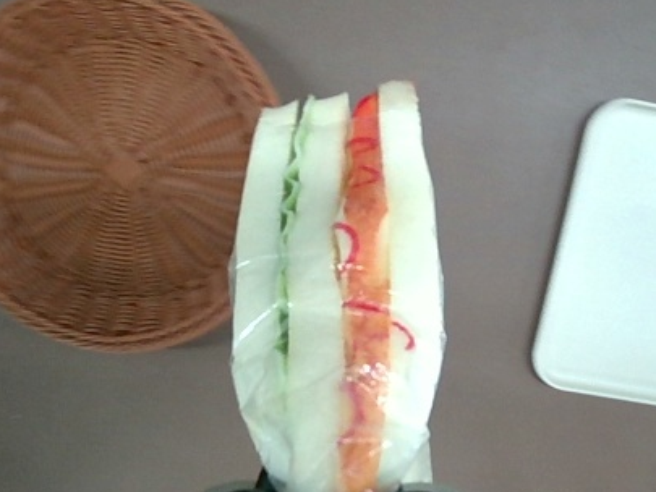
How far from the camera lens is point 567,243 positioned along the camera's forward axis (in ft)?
1.777

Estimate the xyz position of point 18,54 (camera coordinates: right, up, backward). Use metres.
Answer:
(-0.246, 0.154, -0.525)

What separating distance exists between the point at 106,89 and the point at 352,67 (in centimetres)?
20.6

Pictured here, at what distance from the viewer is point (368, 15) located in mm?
526

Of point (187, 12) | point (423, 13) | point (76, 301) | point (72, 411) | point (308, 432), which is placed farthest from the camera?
point (72, 411)

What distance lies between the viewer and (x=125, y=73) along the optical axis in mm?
535

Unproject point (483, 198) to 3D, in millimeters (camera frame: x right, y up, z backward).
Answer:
(138, 42, -545)

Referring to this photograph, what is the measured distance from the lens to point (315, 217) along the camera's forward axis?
0.175m

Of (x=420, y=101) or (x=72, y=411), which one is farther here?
(x=72, y=411)

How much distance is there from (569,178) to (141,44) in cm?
37.9

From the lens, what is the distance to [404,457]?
13.8 cm

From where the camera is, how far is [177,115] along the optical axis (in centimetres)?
53.8

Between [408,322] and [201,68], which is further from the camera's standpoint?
[201,68]

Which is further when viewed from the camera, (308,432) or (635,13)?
(635,13)

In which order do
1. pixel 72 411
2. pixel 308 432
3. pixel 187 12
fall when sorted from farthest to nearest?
pixel 72 411 → pixel 187 12 → pixel 308 432

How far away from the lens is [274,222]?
0.178 m

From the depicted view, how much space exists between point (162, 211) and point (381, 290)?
0.430 meters

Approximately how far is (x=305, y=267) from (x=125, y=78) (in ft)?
1.408

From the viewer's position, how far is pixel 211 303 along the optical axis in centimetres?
53.5

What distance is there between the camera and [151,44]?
20.87 inches

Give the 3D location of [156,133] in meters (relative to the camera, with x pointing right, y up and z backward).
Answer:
(-0.143, 0.095, -0.543)

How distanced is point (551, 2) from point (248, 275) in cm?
45.3

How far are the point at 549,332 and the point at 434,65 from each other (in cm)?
26.0
